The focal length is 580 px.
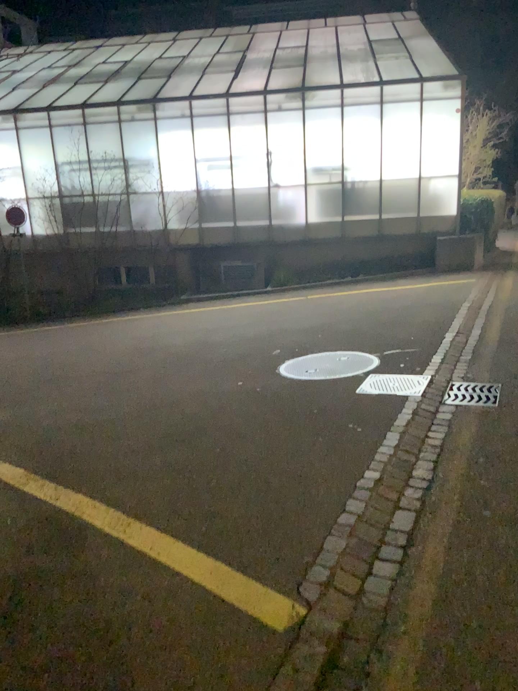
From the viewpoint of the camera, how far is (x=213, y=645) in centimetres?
201

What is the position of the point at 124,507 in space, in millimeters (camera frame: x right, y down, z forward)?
(-713, 903, 3066)

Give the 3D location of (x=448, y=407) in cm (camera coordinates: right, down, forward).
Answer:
(138, 51, 419)

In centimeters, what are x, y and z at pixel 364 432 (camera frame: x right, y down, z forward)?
(70, 62, 379)

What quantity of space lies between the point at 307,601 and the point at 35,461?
7.81 feet

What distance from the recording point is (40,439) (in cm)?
431

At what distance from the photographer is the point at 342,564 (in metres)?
2.44

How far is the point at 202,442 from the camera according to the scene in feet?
12.8

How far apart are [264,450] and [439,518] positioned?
1212 mm

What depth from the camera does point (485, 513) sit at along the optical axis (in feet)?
9.08

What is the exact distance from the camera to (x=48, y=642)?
208cm

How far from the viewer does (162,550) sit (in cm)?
261

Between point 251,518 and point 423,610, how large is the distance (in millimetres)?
944

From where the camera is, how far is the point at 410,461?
3352mm

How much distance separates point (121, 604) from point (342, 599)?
0.86 m

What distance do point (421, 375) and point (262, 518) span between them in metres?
2.55

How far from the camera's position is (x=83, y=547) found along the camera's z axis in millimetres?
2691
